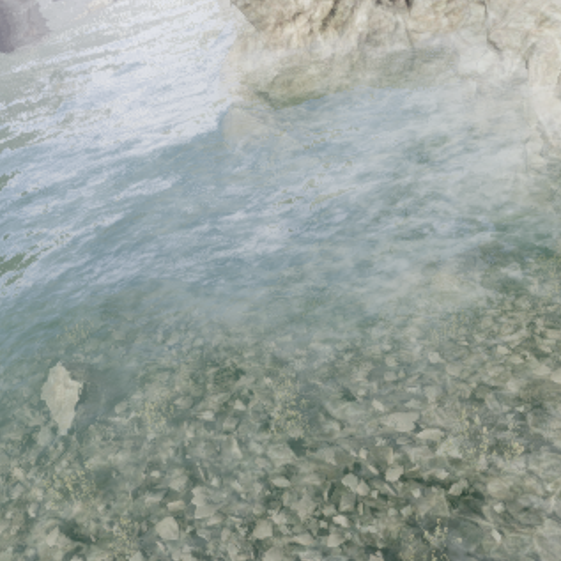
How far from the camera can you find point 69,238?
30.2ft

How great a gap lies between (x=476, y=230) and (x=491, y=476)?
4.66 metres

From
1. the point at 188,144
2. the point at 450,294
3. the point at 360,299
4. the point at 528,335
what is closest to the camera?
the point at 528,335

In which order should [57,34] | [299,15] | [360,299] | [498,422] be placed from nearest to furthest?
[498,422], [360,299], [299,15], [57,34]

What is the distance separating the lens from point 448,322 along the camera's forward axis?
210 inches

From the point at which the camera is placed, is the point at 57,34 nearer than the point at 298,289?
No

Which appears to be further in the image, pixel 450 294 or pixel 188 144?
pixel 188 144

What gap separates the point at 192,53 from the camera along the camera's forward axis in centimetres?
1932

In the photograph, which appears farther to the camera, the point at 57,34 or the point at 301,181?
the point at 57,34

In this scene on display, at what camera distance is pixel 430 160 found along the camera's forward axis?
28.9 feet

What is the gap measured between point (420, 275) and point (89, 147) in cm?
945

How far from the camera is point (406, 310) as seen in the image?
6166mm

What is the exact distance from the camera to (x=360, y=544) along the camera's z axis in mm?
3571

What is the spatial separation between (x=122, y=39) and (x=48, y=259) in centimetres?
1825

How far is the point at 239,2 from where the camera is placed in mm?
10243

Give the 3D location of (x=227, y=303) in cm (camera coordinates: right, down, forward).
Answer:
(-64, 29, 656)

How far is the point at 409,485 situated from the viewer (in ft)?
12.7

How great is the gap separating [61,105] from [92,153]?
3301 mm

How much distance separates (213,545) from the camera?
3.74 m

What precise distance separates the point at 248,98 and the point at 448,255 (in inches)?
202

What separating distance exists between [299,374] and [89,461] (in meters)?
2.02

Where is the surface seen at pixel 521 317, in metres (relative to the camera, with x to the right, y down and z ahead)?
(1.95, 0.34, 4.97)

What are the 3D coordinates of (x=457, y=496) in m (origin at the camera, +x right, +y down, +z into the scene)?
(1.14, 1.43, 3.74)
